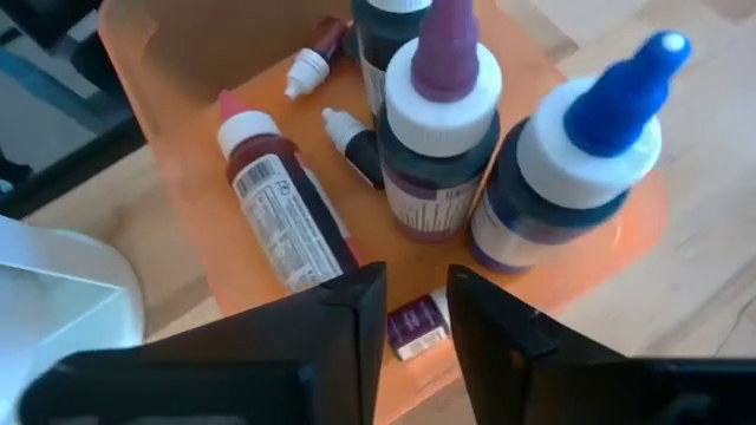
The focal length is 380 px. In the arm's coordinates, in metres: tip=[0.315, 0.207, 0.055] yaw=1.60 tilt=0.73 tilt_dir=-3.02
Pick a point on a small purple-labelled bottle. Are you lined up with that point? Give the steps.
Small purple-labelled bottle: pixel (416, 321)
Going straight down, the gripper lands at: (422, 300)
Gap right in the image ≈ -0.003 m
Gap up in the image ≈ -0.008 m
Image right, in the arm's axes = (cos(yaw), sin(yaw)) = (cos(1.60), sin(1.60)) = (-0.029, 1.000)
Image up, in the arm's axes = (-sin(yaw), cos(yaw)) = (-1.000, -0.029)
Move = gap right × image right + gap up × image up = -0.003 × (-0.029, 1.000) + (-0.008) × (-1.000, -0.029) = (0.008, -0.003) m
New position = tip + move = (0.315, 0.207) + (0.008, -0.003) = (0.323, 0.204) m
Distance to move = √(0.008² + (-0.003)²) = 0.009 m
Lined up (within 0.02 m)? 0.009 < 0.02, so yes
